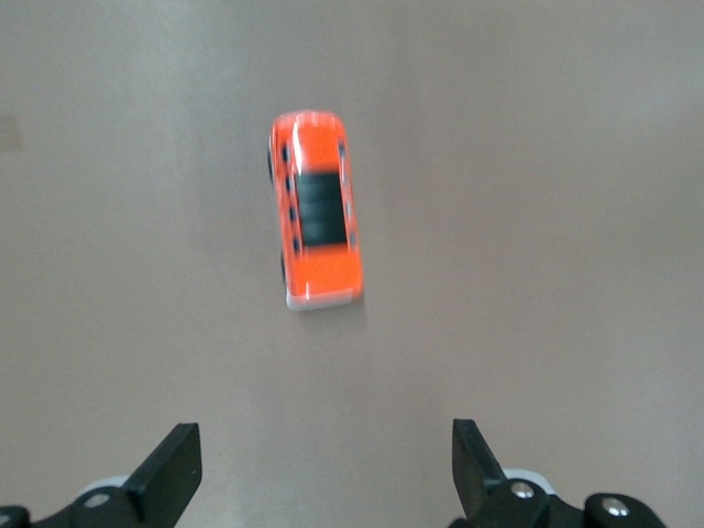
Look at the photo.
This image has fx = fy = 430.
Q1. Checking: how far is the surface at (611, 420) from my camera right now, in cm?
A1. Roughly 35.3 cm from the viewpoint.

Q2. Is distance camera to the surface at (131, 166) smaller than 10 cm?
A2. nope

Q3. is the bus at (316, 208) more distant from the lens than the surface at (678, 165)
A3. nope

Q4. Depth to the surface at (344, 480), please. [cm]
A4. It's about 31.0 cm away.

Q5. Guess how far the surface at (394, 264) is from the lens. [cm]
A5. 31.9 cm or so.

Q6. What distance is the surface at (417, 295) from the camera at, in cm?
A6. 32.2 cm, roughly.

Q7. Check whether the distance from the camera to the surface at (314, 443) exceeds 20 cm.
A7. yep

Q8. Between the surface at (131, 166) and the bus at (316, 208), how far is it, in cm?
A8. Looks like 13.3 cm.

